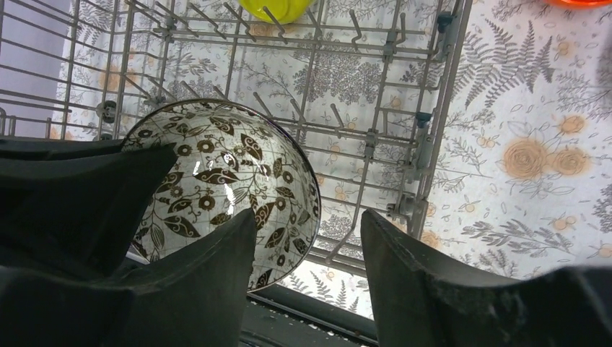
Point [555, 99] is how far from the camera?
Approx. 33.1 centimeters.

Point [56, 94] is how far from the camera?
Approx. 55.4 centimeters.

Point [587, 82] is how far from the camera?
Approx. 32.2 centimeters.

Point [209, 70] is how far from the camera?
Approx. 45.6 centimeters.

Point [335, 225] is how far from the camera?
Approx. 40.4 centimeters.

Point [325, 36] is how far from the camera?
Approx. 40.4 centimeters.

